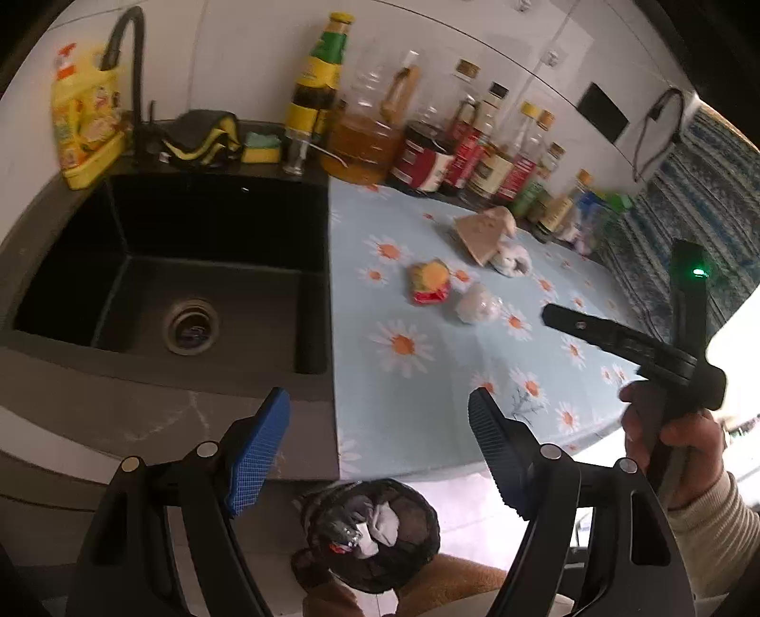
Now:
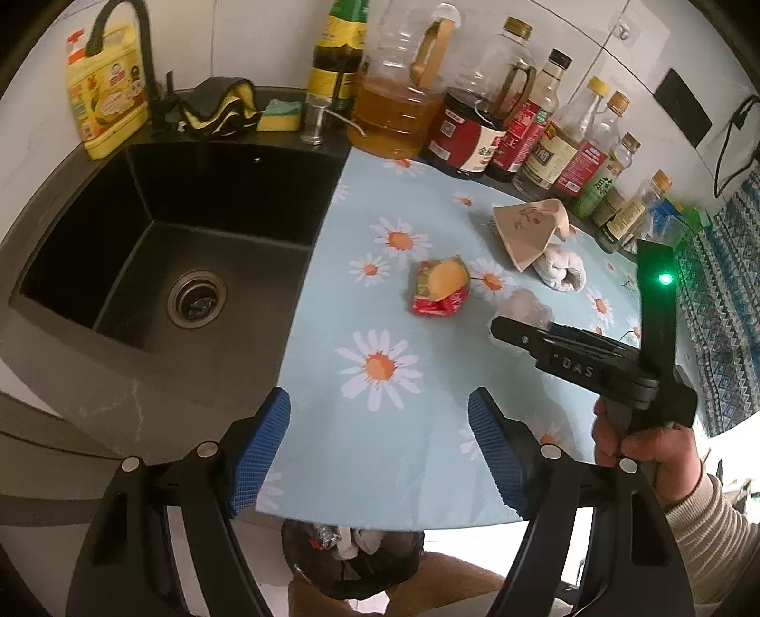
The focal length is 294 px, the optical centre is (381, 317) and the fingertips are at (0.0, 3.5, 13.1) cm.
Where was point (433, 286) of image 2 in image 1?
[426, 282]
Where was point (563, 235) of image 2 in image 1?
[511, 234]
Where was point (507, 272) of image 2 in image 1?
[471, 267]
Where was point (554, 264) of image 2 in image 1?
[507, 257]
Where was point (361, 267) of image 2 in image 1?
[367, 274]
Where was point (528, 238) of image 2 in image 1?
[484, 239]
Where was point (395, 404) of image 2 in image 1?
[422, 371]
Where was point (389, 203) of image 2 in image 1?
[373, 222]
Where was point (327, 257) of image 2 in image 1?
[339, 268]
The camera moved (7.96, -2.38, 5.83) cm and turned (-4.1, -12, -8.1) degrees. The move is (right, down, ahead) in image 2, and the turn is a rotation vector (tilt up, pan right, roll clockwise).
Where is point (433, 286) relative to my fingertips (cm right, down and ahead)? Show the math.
Same point in image 1: (426, 282)
Lens distortion: small
Corrected for the turn = (426, 282) rotated by (4.1, 12, 8.1) degrees = (499, 269)
Parallax in x = 499 - 433 = 66 px
Pixels from centre = 499 - 381 = 118 px
Depth = (focal length * move right - pixels from centre * move ahead) / parallax = (294 * 7.96 - 118 * 5.83) / 66 = (2340.24 - 687.94) / 66 = 1652.3 / 66 = 25.0 cm
Right of the camera = (x - centre x) * depth / focal length = (433 - 381) * 25.0 / 294 = 4.4 cm
Down from the camera = (y - centre y) * depth / focal length = (286 - 317) * 25.0 / 294 = -2.6 cm
From the fingertips = (right, down, depth) - fingertips = (4.4, -2.6, 25.0) - (0.0, 3.5, 13.1) = (4.4, -6.1, 11.9) cm
Is that point where the fingertips would close? no
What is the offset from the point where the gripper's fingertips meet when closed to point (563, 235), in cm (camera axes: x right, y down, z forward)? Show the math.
Same point in image 1: (511, 234)
Lens distortion: too large to triangulate
Depth ≈ 25.9 cm
Right of the camera ≈ 19.2 cm
Down from the camera ≈ -8.7 cm
From the fingertips = (right, down, depth) - fingertips = (19.2, -8.7, 25.9) - (0.0, 3.5, 13.1) = (19.2, -12.2, 12.8) cm
Is that point where the fingertips would close? no
